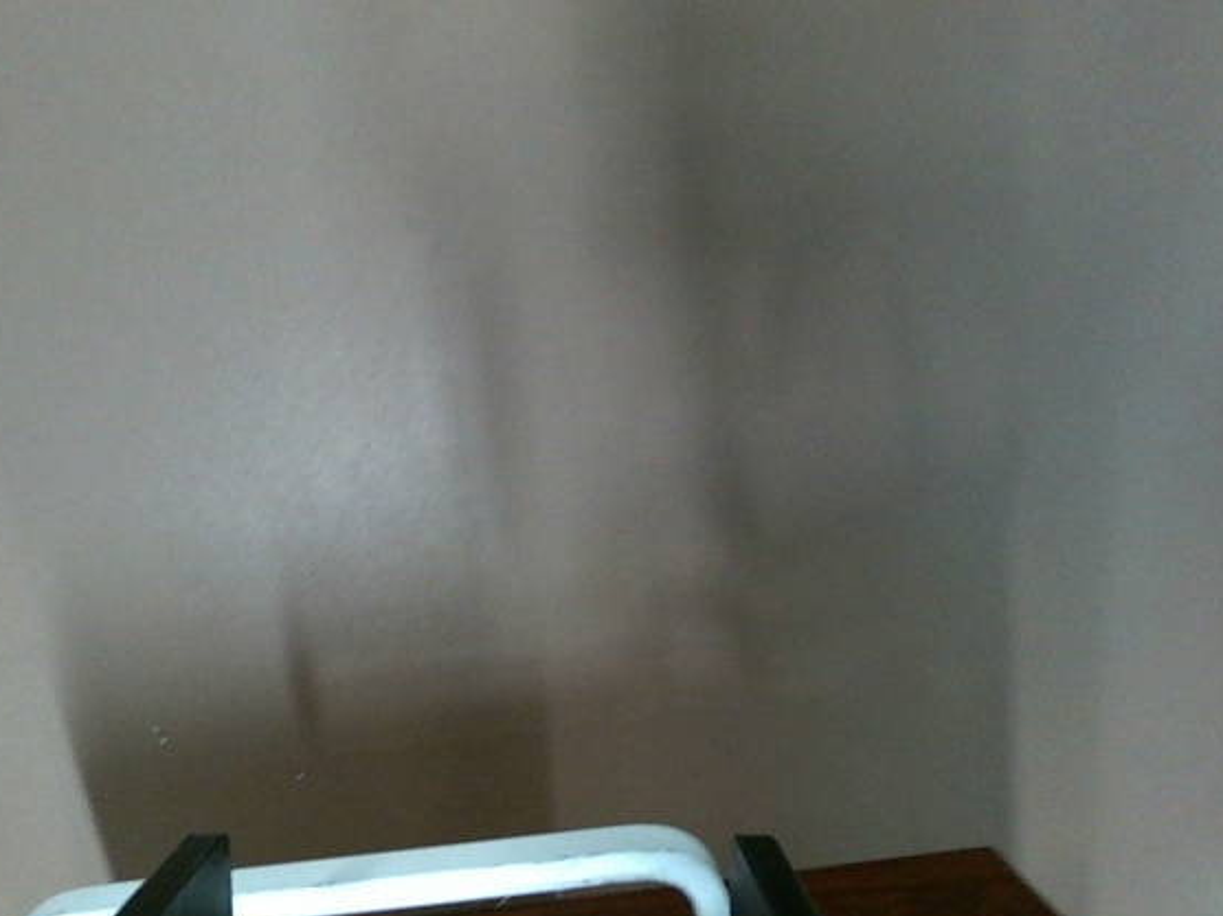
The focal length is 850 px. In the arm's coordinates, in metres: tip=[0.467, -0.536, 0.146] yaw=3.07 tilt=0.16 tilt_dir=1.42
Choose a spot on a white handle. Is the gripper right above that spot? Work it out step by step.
White handle: at (337, 888)
Going straight down, the gripper lands at: (513, 602)
Offset right in the image ~ -0.030 m
Offset up in the image ~ -0.009 m
Image right, in the arm's axes = (cos(yaw), sin(yaw)) = (cos(3.07), sin(3.07)) = (-0.997, 0.072)
Image up, in the arm's axes = (-sin(yaw), cos(yaw)) = (-0.072, -0.997)
Move = offset right * image right + offset up * image up = -0.030 * (-0.997, 0.072) + (-0.009) * (-0.072, -0.997) = (0.031, 0.007) m
New position = tip + move = (0.467, -0.536) + (0.031, 0.007) = (0.498, -0.529) m
Length of the move = sqrt(0.031**2 + 0.007**2) = 0.032 m
Lined up (within 0.02 m)? 0.032 >= 0.02, so no
